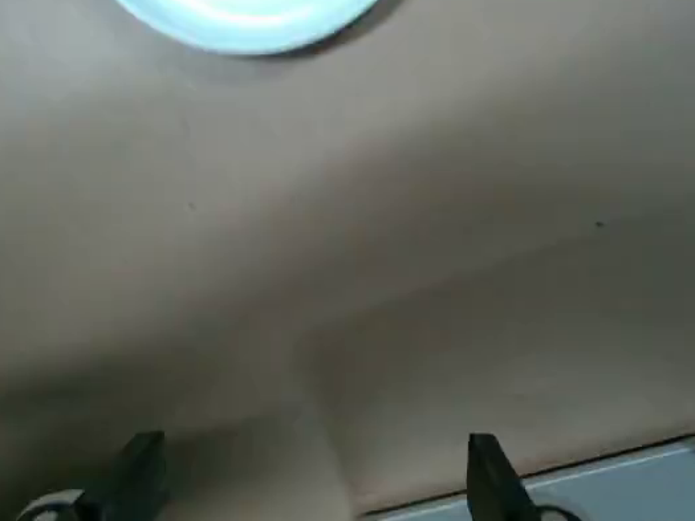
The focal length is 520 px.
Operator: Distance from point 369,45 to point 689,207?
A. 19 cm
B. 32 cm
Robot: A.
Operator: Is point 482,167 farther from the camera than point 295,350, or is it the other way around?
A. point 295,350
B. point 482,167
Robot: A.
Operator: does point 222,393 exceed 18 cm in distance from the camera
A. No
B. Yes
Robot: B.
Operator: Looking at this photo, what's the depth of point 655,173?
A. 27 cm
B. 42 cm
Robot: A.
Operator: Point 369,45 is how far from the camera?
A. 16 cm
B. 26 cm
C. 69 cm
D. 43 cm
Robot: B.
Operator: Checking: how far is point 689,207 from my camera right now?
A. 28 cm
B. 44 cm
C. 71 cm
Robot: A.
